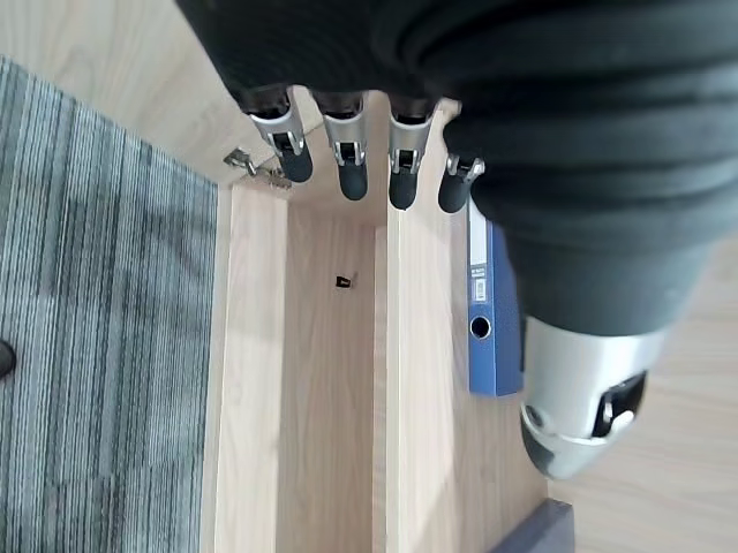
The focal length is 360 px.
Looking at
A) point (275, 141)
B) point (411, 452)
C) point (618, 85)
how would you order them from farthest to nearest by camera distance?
point (411, 452), point (275, 141), point (618, 85)

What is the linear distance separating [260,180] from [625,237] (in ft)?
2.037

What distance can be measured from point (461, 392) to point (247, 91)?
39.0cm

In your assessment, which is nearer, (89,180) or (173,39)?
(173,39)

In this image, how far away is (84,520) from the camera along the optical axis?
510 millimetres

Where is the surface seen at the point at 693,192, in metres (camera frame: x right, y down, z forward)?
(0.045, -0.014, 0.051)

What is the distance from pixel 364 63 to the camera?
0.221 ft

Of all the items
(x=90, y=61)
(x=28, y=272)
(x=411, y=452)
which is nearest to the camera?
(x=411, y=452)

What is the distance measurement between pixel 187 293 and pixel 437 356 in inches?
18.14

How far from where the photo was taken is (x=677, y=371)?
0.457 m

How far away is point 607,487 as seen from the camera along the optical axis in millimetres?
506

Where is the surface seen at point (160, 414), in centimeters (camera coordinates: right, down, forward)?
(-34.7, 19.3, 58.6)

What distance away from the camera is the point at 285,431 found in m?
0.676

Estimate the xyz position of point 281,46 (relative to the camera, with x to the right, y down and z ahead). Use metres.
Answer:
(-0.017, -0.046, 0.067)

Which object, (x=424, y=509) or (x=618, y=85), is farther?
(x=424, y=509)

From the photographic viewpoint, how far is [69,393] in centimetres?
50.8

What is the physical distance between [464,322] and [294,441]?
0.443 metres

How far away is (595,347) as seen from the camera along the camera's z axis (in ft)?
0.228

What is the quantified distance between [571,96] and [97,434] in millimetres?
685

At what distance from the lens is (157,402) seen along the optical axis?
58.3cm

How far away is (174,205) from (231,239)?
0.349 feet

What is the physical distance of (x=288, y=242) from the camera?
2.289ft
